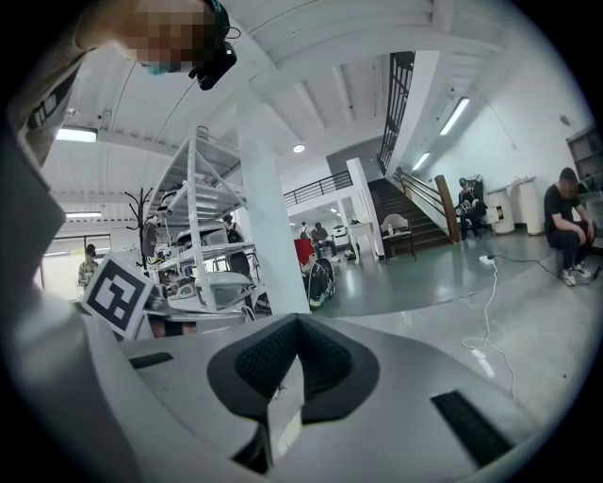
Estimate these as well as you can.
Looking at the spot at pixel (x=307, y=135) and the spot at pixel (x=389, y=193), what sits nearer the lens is the spot at pixel (x=389, y=193).
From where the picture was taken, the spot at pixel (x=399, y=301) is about 0.9 m away.
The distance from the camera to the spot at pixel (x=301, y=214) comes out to 6.8 m.
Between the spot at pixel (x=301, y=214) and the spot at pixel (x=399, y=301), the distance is 6.2 m.
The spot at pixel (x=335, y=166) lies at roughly 5.8 m from the camera.
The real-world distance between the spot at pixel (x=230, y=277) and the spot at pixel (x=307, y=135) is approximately 6.7 m.
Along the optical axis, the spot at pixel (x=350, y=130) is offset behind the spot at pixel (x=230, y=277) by 4.2 m.
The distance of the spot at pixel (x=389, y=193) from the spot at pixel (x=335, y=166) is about 2.9 m.
